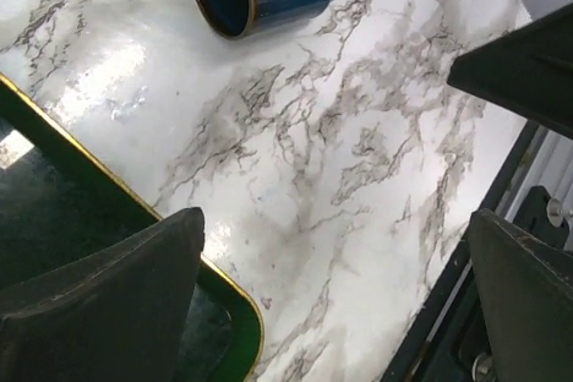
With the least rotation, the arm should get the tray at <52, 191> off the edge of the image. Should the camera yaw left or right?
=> right
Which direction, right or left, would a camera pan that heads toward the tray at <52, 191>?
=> left
